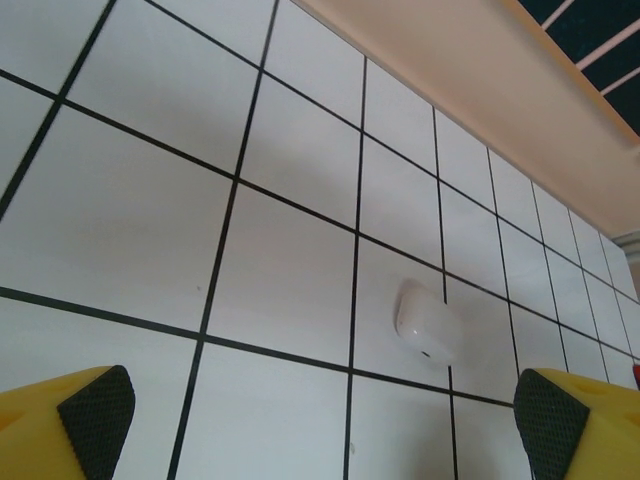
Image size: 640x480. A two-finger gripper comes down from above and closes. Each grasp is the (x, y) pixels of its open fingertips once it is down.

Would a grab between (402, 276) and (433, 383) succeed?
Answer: Yes

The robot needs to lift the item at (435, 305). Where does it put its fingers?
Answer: [[407, 373], [436, 289]]

